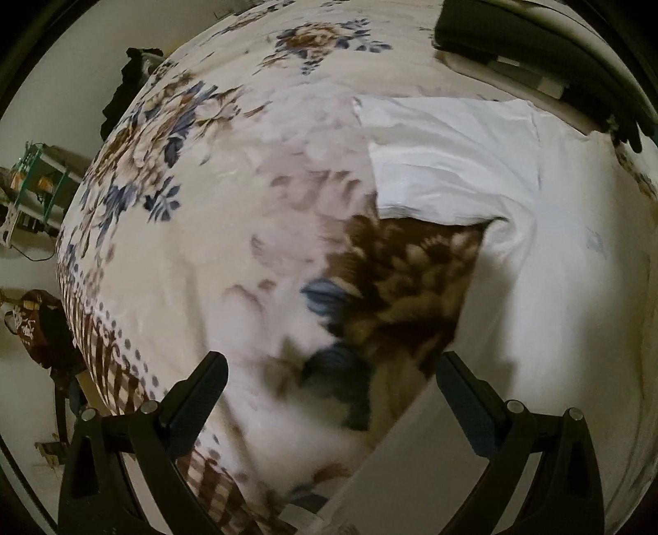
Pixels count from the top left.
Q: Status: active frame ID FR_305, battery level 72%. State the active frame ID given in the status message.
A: The active frame ID is FR_305.
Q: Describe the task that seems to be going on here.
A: The gripper seems to be handling or folding laundry on a bed.
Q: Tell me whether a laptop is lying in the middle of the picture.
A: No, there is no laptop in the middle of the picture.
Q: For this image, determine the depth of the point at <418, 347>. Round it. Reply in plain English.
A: The distance between the lens and the point at <418, 347> is 15 centimeters.
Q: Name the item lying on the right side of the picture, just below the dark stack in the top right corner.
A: It is a white short-sleeved t-shirt.
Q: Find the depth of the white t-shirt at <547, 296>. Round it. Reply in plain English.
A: The white t-shirt at <547, 296> sits 13 centimeters from the camera.
